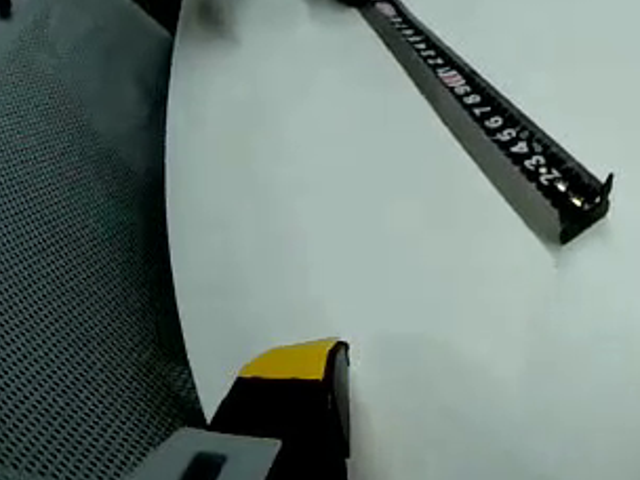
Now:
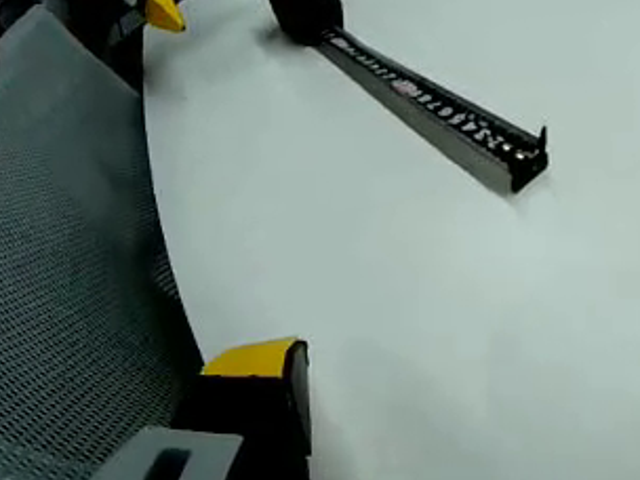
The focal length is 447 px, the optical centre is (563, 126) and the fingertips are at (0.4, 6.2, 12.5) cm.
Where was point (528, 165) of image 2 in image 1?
[584, 214]
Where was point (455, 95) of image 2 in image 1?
[509, 103]
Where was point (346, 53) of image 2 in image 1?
[391, 23]
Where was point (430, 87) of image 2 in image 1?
[480, 85]
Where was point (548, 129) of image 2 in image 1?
[614, 175]
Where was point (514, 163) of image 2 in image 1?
[568, 209]
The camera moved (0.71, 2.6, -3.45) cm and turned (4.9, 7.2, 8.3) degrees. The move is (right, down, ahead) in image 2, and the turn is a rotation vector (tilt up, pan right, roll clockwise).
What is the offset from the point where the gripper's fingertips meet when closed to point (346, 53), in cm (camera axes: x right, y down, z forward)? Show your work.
Same point in image 1: (391, 23)
Lens distortion: noticeable, but triangulation still works here
Corrected for the turn = (391, 23) rotated by (-4.9, -7.2, -8.3) degrees = (315, 89)
Parallax in y = 89 - 53 = 36 px
Pixels from centre = 89 - 126 = -37 px
Depth = (focal length * move down - pixels from centre * move ahead) / parallax = (447 * 2.6 - (-37) * (-3.45)) / 36 = (1162.2 - 127.65) / 36 = 1034.55 / 36 = 28.7 cm
Right of the camera: about -15.4 cm
Down from the camera: about -5.2 cm
From the fingertips = (right, down, depth) - fingertips = (-15.4, -5.2, 28.7) - (0.4, 6.2, 12.5) = (-15.8, -11.4, 16.2) cm
Would closing now pinch that exact spot? no
